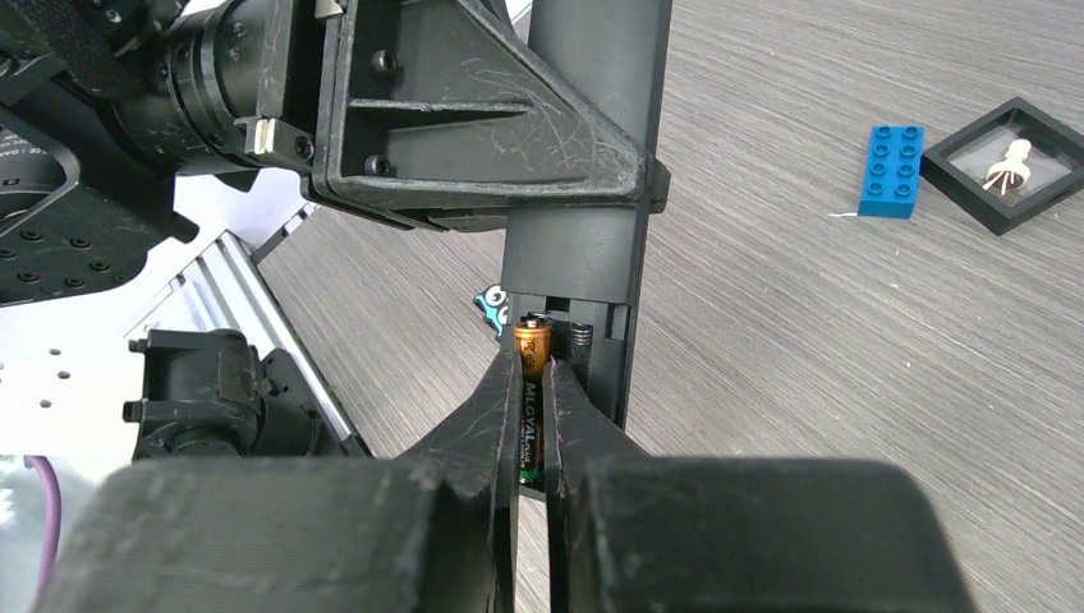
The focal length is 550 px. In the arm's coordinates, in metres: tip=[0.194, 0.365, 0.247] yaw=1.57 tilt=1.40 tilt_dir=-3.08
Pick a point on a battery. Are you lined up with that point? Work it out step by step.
Battery: pixel (532, 348)
Going straight down, the gripper lands at: (533, 370)
Offset right in the image ≈ 0.005 m
Offset up in the image ≈ 0.001 m
Image right, in the arm's axes = (cos(yaw), sin(yaw)) = (cos(1.57), sin(1.57)) = (0.001, 1.000)
Image up, in the arm's axes = (-sin(yaw), cos(yaw)) = (-1.000, 0.001)
Move = offset right * image right + offset up * image up = 0.005 * (0.001, 1.000) + 0.001 * (-1.000, 0.001) = (-0.001, 0.005) m
Target = tip + move = (0.194, 0.365) + (-0.001, 0.005) = (0.193, 0.370) m
Distance to move = sqrt((-0.001)^2 + 0.005^2) = 0.005 m
Lined up (within 0.02 m)? 0.005 < 0.02, so yes
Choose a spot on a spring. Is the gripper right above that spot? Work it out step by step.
Spring: pixel (582, 340)
Going straight down, the gripper lands at: (533, 370)
Offset right in the image ≈ 0.016 m
Offset up in the image ≈ 0.004 m
Image right, in the arm's axes = (cos(yaw), sin(yaw)) = (cos(1.57), sin(1.57)) = (0.001, 1.000)
Image up, in the arm's axes = (-sin(yaw), cos(yaw)) = (-1.000, 0.001)
Move = offset right * image right + offset up * image up = 0.016 * (0.001, 1.000) + 0.004 * (-1.000, 0.001) = (-0.004, 0.016) m
Target = tip + move = (0.194, 0.365) + (-0.004, 0.016) = (0.190, 0.381) m
Distance to move = sqrt((-0.004)^2 + 0.016^2) = 0.016 m
Lined up (within 0.02 m)? 0.016 < 0.02, so yes
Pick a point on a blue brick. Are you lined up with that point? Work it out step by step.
Blue brick: pixel (892, 169)
Going straight down, the gripper lands at: (533, 370)
Offset right in the image ≈ 0.172 m
Offset up in the image ≈ 0.204 m
Image right, in the arm's axes = (cos(yaw), sin(yaw)) = (cos(1.57), sin(1.57)) = (0.001, 1.000)
Image up, in the arm's axes = (-sin(yaw), cos(yaw)) = (-1.000, 0.001)
Move = offset right * image right + offset up * image up = 0.172 * (0.001, 1.000) + 0.204 * (-1.000, 0.001) = (-0.204, 0.172) m
Target = tip + move = (0.194, 0.365) + (-0.204, 0.172) = (-0.010, 0.537) m
Distance to move = sqrt((-0.204)^2 + 0.172^2) = 0.267 m
Lined up (within 0.02 m)? 0.267 >= 0.02, so no
